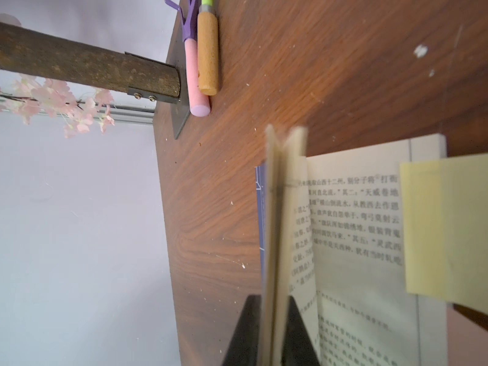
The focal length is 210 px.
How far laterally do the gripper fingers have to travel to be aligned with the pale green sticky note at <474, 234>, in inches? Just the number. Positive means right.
+3.2
